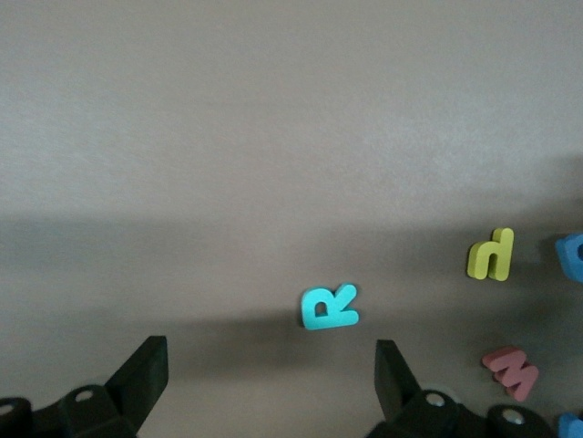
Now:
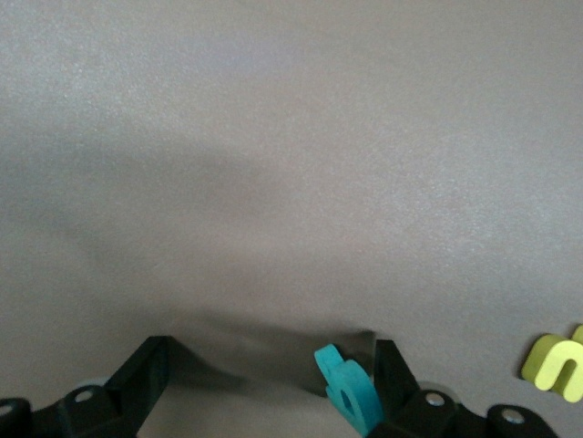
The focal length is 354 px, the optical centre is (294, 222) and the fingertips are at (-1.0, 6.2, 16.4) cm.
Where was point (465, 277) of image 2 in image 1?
[409, 224]
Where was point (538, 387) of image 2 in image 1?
[479, 278]
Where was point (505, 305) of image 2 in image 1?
[441, 233]
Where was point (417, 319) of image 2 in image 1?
[387, 261]
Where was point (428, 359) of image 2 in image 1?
[400, 288]
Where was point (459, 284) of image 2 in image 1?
[406, 230]
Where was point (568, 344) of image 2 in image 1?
[488, 244]
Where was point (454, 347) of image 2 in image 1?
[417, 271]
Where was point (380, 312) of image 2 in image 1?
[360, 266]
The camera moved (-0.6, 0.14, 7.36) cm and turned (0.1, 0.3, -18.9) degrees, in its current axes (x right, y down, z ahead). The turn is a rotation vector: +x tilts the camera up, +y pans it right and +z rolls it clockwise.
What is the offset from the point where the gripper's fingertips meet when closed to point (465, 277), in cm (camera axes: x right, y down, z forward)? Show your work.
Same point in image 1: (409, 224)
Lens distortion: small
With the camera's turn undone = (409, 224) rotated by (-0.1, -0.3, 18.9) degrees = (400, 261)
Shift in x = 400 − 465 = -65 px
Pixels from centre = 400 − 294 = 106 px
Depth = (focal length × move right − pixels from centre × move ahead) / shift = (354 × (-0.6) − 106 × 7.36) / (-65) = (-212.4 − 780.16) / (-65) = -992.56 / (-65) = 15.3 cm
Right of the camera = (x − centre x) × depth / focal length = (465 − 294) × 15.3 / 354 = 7.4 cm
Down from the camera = (y − centre y) × depth / focal length = (277 − 222) × 15.3 / 354 = 2.4 cm
From the fingertips = (right, down, depth) − fingertips = (7.4, 2.4, 15.3) − (-1.0, 6.2, 16.4) = (8.4, -3.8, -1.1) cm
Between the fingers? no
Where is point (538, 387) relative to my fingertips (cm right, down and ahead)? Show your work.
Same point in image 1: (479, 278)
Lens distortion: small
With the camera's turn undone = (479, 278) rotated by (-0.1, -0.3, 18.9) degrees = (449, 335)
Shift in x = 449 − 538 = -89 px
Pixels from centre = 449 − 294 = 155 px
Depth = (focal length × move right − pixels from centre × move ahead) / shift = (354 × (-0.6) − 155 × 7.36) / (-89) = (-212.4 − 1140.8) / (-89) = -1353.2 / (-89) = 15.2 cm
Right of the camera = (x − centre x) × depth / focal length = (538 − 294) × 15.2 / 354 = 10.5 cm
Down from the camera = (y − centre y) × depth / focal length = (387 − 222) × 15.2 / 354 = 7.1 cm
From the fingertips = (right, down, depth) − fingertips = (10.5, 7.1, 15.2) − (-1.0, 6.2, 16.4) = (11.5, 0.9, -1.2) cm
Between the fingers? no
